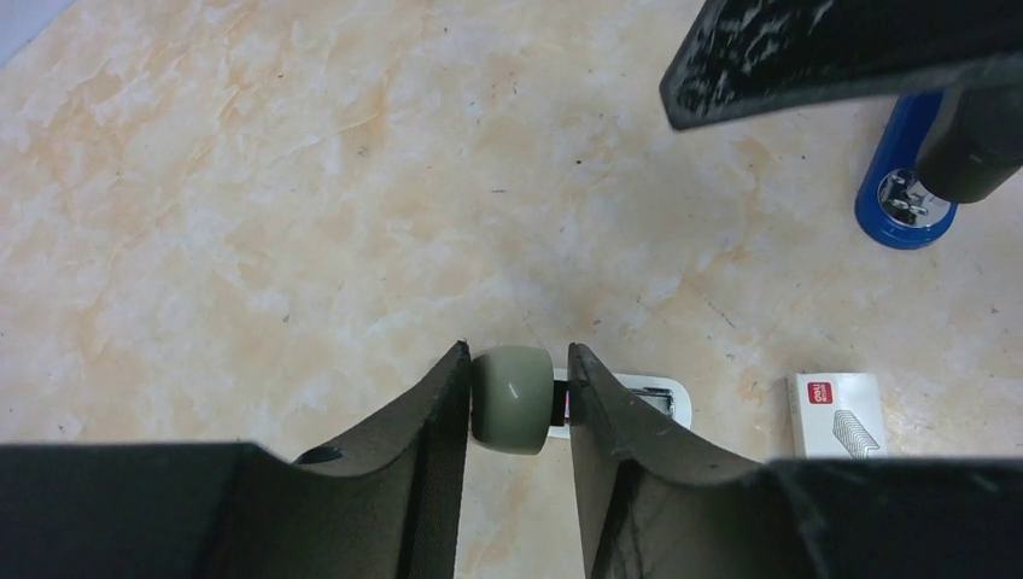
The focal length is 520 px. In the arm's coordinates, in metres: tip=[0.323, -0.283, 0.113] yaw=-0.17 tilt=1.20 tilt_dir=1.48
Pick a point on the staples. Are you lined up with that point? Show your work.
Staples: pixel (836, 413)
Going straight down, the gripper lands at: (520, 357)
Offset right in the image ≈ 0.111 m
Offset up in the image ≈ -0.010 m
Image right, in the arm's axes = (cos(yaw), sin(yaw)) = (cos(-0.17), sin(-0.17)) = (0.986, -0.169)
Image up, in the arm's axes = (-sin(yaw), cos(yaw)) = (0.169, 0.986)
Move = offset right × image right + offset up × image up = 0.111 × (0.986, -0.169) + (-0.010) × (0.169, 0.986) = (0.108, -0.029) m
Goal = tip + move = (0.323, -0.283) + (0.108, -0.029) = (0.431, -0.312) m
Distance to move = √(0.108² + (-0.029)²) = 0.112 m
Lined up (within 0.02 m)? 0.112 ≥ 0.02, so no
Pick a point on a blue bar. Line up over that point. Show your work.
Blue bar: pixel (905, 193)
Going straight down, the gripper lands at: (520, 357)
Offset right in the image ≈ 0.156 m
Offset up in the image ≈ 0.083 m
Image right, in the arm's axes = (cos(yaw), sin(yaw)) = (cos(-0.17), sin(-0.17)) = (0.986, -0.169)
Image up, in the arm's axes = (-sin(yaw), cos(yaw)) = (0.169, 0.986)
Move = offset right × image right + offset up × image up = 0.156 × (0.986, -0.169) + 0.083 × (0.169, 0.986) = (0.168, 0.055) m
Goal = tip + move = (0.323, -0.283) + (0.168, 0.055) = (0.491, -0.228) m
Distance to move = √(0.168² + 0.055²) = 0.177 m
Lined up to begin with (within 0.02 m)? 0.177 ≥ 0.02, so no
